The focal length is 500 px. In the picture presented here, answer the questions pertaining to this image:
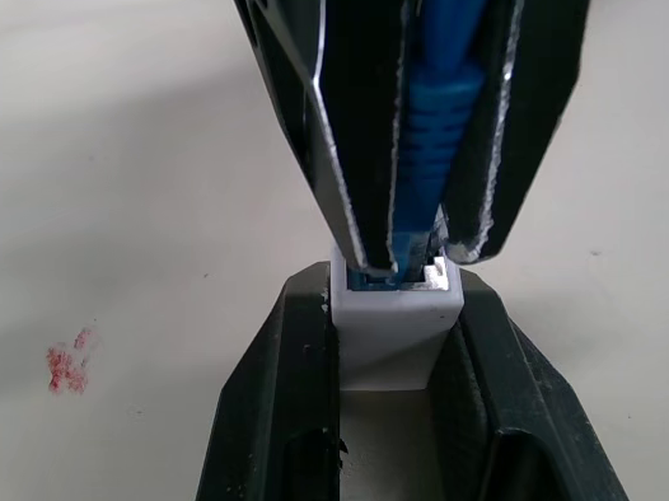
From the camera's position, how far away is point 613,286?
101 mm

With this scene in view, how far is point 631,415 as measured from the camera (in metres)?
0.087

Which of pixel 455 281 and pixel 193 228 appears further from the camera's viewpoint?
pixel 193 228

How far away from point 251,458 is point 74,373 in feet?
0.184

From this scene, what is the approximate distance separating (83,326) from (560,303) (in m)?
0.096

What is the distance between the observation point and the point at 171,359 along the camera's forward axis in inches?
3.81

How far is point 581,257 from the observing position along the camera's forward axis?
10.5 cm

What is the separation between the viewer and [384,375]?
84 mm

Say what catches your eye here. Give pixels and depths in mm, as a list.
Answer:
- white coupler (396, 331): 74 mm

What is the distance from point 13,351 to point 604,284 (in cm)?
12.0

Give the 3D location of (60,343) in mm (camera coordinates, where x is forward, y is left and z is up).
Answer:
(100, 55, -19)

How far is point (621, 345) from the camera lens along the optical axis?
0.094 metres

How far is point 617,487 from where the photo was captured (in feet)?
0.184

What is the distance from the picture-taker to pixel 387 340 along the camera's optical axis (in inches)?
2.99

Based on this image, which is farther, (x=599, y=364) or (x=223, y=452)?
(x=599, y=364)

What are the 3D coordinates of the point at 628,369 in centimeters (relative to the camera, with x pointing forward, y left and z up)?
(9.1, -5.4, -2.2)

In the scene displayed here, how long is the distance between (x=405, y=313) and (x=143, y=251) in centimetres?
6.6

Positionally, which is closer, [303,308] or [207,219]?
[303,308]
